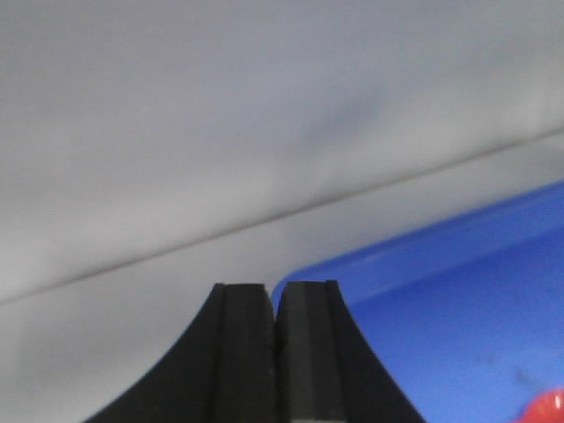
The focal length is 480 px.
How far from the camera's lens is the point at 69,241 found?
438mm

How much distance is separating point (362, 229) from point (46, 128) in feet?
0.975

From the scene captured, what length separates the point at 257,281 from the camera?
42.4 centimetres

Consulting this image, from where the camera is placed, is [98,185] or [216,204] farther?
[216,204]

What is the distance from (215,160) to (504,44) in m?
0.328

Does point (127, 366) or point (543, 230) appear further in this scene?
point (543, 230)

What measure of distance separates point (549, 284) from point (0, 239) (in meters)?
0.447

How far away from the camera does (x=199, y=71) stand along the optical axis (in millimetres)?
414

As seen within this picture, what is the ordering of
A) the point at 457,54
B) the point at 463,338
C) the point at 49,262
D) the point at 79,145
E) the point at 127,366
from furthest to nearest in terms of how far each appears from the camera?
1. the point at 457,54
2. the point at 49,262
3. the point at 79,145
4. the point at 127,366
5. the point at 463,338

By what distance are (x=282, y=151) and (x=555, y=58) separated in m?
0.330

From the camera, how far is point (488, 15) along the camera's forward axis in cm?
48.6

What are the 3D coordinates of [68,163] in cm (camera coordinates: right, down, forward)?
(-18.3, -4.1, 40.9)

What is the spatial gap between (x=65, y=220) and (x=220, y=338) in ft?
1.250

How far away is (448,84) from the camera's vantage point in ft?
1.655

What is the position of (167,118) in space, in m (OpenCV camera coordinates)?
(-0.101, -0.083, 0.421)

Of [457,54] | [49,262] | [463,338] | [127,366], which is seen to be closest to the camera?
[463,338]

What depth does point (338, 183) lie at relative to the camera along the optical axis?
1.676 ft

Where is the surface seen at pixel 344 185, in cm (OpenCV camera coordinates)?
(6.8, -2.8, 51.4)

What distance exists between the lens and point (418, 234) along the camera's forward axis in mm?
388

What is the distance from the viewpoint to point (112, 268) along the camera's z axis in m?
0.465

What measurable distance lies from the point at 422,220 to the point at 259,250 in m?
0.162

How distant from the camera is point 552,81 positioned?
549mm

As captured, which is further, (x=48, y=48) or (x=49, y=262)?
(x=49, y=262)
